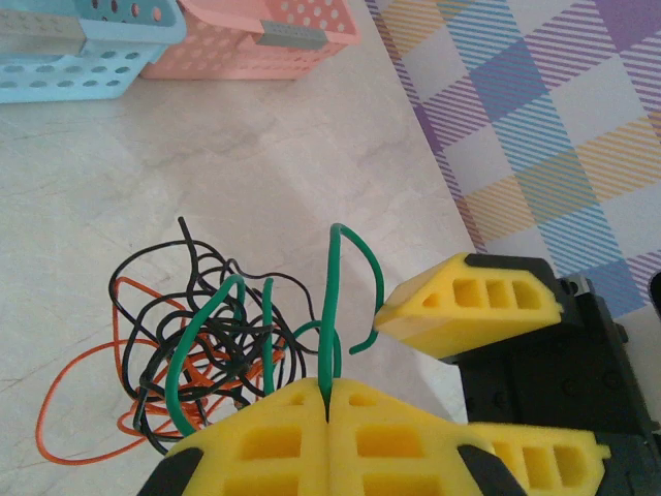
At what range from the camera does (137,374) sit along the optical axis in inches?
9.31

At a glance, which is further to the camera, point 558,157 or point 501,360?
point 558,157

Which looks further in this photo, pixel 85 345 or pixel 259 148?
pixel 259 148

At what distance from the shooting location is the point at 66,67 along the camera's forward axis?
0.721 feet

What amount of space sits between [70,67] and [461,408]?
469mm

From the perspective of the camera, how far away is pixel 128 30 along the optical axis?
0.207 m

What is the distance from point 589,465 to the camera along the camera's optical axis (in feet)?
0.380

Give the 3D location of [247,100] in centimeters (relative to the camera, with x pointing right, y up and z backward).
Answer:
(-7.2, 13.8, -37.5)

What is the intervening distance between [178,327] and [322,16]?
33.3 cm

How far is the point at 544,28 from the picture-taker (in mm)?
563

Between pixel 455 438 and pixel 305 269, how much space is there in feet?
0.968

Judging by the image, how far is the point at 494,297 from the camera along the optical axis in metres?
0.142

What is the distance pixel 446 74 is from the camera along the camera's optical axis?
659 mm

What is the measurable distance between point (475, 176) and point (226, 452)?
68.0 cm

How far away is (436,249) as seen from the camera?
0.534 m

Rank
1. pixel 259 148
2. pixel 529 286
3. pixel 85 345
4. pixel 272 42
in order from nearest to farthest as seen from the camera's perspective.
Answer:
pixel 529 286 → pixel 85 345 → pixel 272 42 → pixel 259 148

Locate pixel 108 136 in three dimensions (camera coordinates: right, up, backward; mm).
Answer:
(-145, 75, -270)
